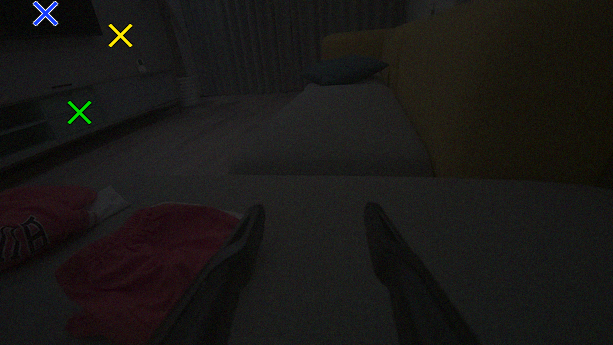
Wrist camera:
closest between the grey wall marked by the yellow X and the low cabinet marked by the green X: low cabinet
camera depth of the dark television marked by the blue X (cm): 190
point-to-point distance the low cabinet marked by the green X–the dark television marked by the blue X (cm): 81
